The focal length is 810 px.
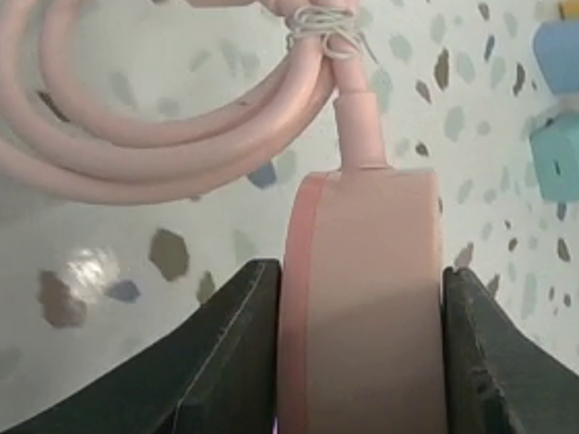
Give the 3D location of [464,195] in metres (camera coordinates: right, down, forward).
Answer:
(0.088, -0.011, 0.402)

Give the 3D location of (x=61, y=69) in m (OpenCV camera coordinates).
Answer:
(-0.053, -0.035, 0.197)

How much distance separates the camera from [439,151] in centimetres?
38.7

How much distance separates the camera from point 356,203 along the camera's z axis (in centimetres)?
14.5

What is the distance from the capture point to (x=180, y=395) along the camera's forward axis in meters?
0.091

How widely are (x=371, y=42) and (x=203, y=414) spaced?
11.03 inches

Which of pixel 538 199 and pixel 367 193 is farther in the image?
pixel 538 199

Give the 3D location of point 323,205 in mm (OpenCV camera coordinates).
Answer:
(6, -2, 146)

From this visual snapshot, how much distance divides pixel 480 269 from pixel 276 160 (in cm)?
15.2

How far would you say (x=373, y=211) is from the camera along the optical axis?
143 millimetres

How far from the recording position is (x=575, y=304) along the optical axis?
0.487 m

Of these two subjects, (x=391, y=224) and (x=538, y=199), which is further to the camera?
(x=538, y=199)

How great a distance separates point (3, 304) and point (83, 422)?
6.78 inches

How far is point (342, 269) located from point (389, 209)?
0.047ft

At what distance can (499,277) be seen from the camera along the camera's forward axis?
1.399 feet

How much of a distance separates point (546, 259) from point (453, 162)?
4.28 inches

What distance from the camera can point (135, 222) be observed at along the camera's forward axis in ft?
0.895

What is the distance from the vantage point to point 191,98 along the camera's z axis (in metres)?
0.286

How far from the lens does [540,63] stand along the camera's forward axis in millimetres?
451

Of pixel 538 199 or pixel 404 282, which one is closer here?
pixel 404 282

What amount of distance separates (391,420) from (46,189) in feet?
0.308
